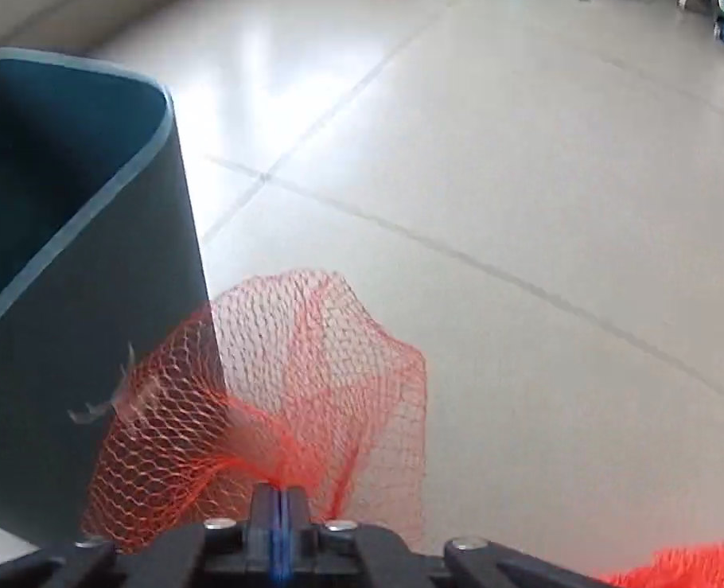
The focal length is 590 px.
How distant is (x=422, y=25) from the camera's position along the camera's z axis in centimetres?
93.6

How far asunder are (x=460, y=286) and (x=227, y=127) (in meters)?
0.362

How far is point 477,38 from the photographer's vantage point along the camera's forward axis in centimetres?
92.3

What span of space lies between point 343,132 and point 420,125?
3.97 inches

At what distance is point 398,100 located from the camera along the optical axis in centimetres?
78.0

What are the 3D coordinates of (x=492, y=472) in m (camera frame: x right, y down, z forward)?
(0.107, 0.140, 0.459)

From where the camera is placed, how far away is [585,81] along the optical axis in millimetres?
866

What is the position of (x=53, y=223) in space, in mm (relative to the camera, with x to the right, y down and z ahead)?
(-235, -60, 416)

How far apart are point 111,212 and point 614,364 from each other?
475 millimetres

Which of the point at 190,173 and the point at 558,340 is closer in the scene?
the point at 558,340

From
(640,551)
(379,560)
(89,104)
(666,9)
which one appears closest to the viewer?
(379,560)

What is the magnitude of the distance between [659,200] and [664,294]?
0.162 meters

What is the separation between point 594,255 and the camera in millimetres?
620

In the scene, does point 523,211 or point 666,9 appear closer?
point 523,211

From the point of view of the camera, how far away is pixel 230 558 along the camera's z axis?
93 mm

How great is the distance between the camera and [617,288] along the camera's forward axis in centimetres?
59.3

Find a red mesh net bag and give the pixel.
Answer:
(294, 390)

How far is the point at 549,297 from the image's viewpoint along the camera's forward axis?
0.580 m

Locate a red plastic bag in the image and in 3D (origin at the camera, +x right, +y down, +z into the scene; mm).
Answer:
(684, 577), at (232, 185, 337)
